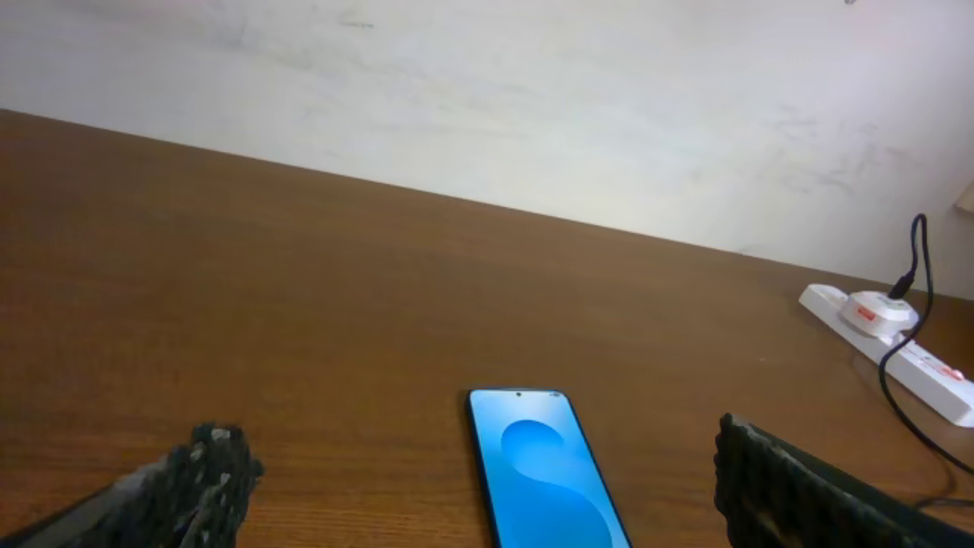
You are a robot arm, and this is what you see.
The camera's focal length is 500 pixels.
Give me the side offset to the phone, measured from the fingertips.
0.036 metres right
How far is the phone from the tool's pointing line, up or down, in the wrist camera image?
0.167 metres down
Distance from the jaw tips to the phone along the approach axis?
About 0.124 metres
